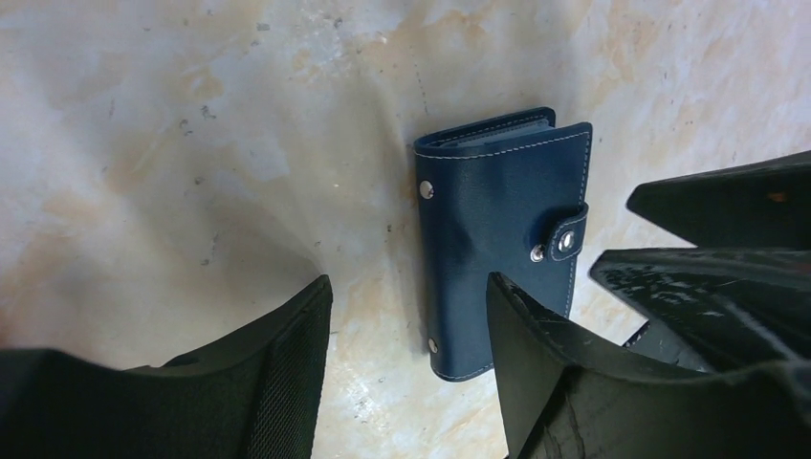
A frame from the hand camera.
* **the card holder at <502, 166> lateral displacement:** Right by 3.3 centimetres
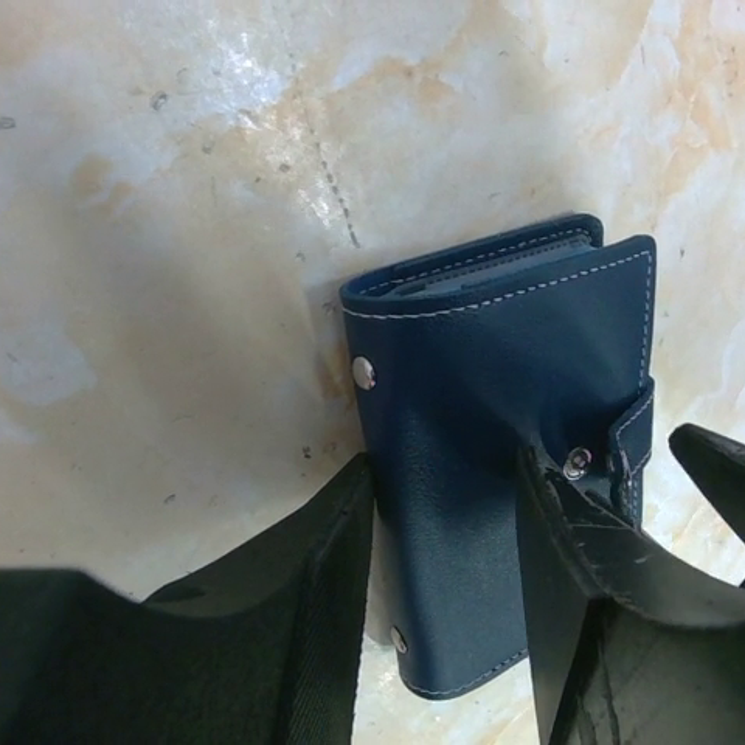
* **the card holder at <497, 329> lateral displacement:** Right by 1.0 centimetres
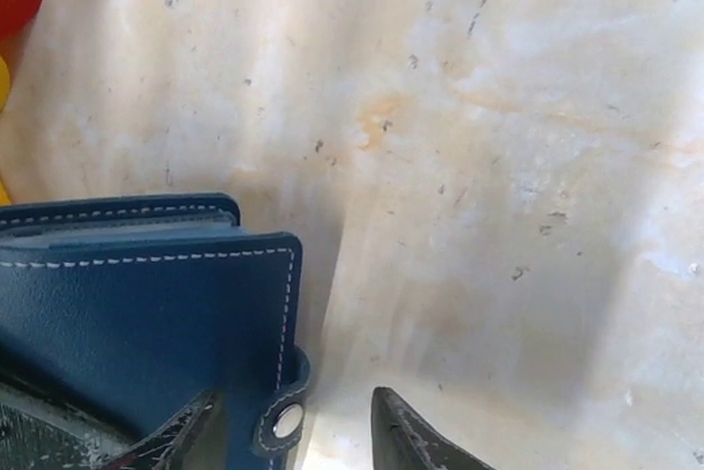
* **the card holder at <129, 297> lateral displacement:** Left by 3.8 centimetres
